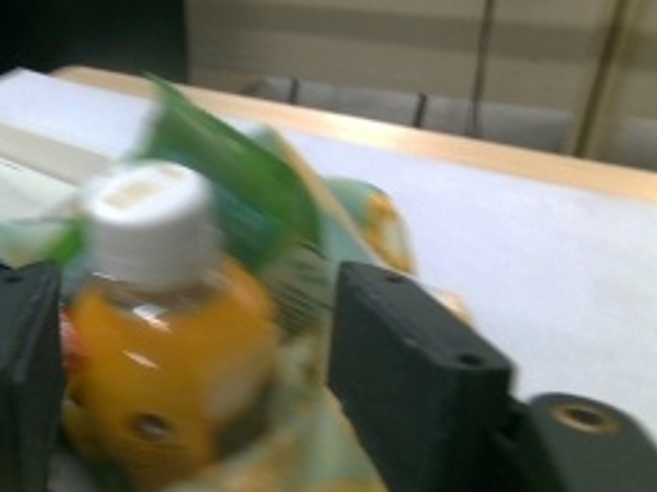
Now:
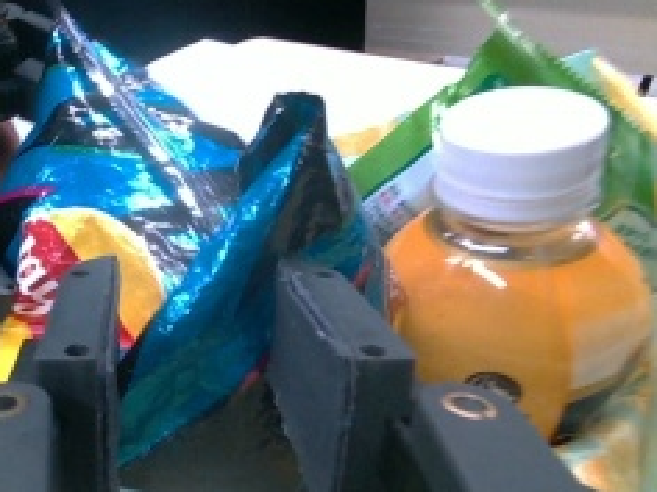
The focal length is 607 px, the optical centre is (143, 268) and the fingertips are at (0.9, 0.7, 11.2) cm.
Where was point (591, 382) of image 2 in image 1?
[219, 411]
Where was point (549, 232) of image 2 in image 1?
[182, 289]
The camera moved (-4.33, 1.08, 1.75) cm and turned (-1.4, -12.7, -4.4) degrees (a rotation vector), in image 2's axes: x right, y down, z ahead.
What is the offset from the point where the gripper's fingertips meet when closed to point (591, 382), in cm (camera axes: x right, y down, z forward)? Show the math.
In image 1: (219, 411)
Lens distortion: small
Corrected for the turn = (219, 411) rotated by (1.4, 12.7, 4.4) degrees = (349, 413)
Disparity in x = 349 − 591 = -242 px
Pixels from centre = 349 − 143 = 206 px
Depth = (focal length × move right − pixels from centre × move ahead) / disparity = (607 × (-4.33) − 206 × 1.75) / (-242) = (-2628.31 − 360.5) / (-242) = -2988.81 / (-242) = 12.4 cm
Right of the camera ≈ 9.3 cm
Down from the camera ≈ 2.4 cm
Offset = (right, down, depth) − fingertips = (9.3, 2.4, 12.4) − (0.9, 0.7, 11.2) = (8.4, 1.7, 1.2) cm
Is that point where the fingertips would close? no
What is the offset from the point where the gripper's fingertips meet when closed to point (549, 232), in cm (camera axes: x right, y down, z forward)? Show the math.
In image 1: (182, 289)
Lens distortion: small
Corrected for the turn = (182, 289) rotated by (1.4, 12.7, 4.4) degrees = (320, 283)
Disparity in x = 320 − 549 = -229 px
Pixels from centre = 320 − 143 = 177 px
Depth = (focal length × move right − pixels from centre × move ahead) / disparity = (607 × (-4.33) − 177 × 1.75) / (-229) = (-2628.31 − 309.75) / (-229) = -2938.06 / (-229) = 12.8 cm
Right of the camera = (x − centre x) × depth / focal length = (549 − 143) × 12.8 / 607 = 8.6 cm
Down from the camera = (y − centre y) × depth / focal length = (232 − 268) × 12.8 / 607 = -0.8 cm
Offset = (right, down, depth) − fingertips = (8.6, -0.8, 12.8) − (0.9, 0.7, 11.2) = (7.7, -1.5, 1.6) cm
Is that point where the fingertips would close? no
